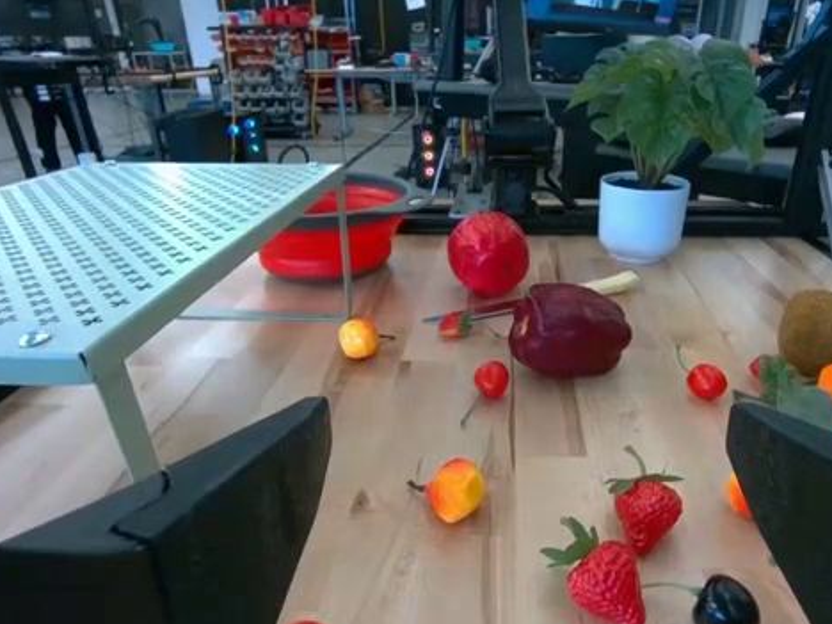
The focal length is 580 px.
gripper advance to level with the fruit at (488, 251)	427 mm.
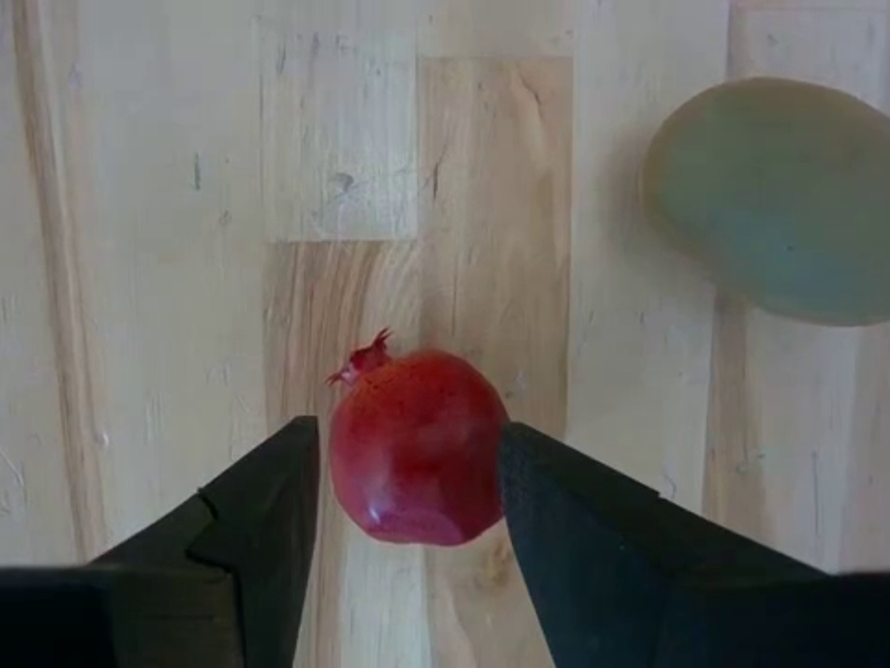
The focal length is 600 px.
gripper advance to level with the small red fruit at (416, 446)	18 mm.
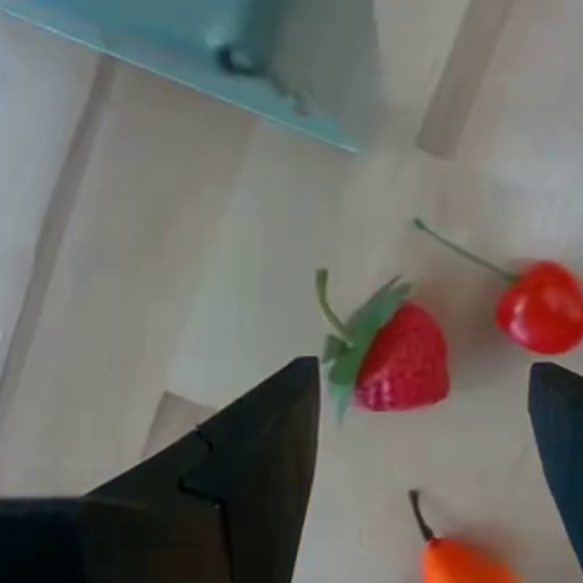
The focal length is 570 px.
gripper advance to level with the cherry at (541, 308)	42 mm.
